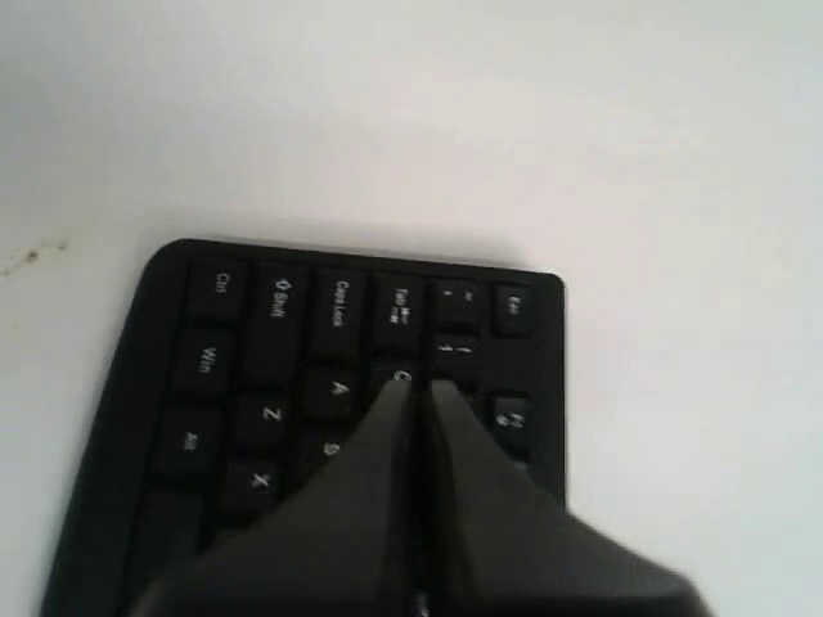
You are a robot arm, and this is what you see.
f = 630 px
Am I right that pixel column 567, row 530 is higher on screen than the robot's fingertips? No.
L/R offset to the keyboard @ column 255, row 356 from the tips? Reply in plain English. Taken left-right from the claw, the keyboard is located 4.8 centimeters left.
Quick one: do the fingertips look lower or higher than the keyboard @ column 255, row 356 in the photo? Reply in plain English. In the photo, the fingertips appear lower than the keyboard @ column 255, row 356.
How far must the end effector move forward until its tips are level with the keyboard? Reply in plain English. For the fingertips to be even with the keyboard, the arm must advance 7.3 centimeters.
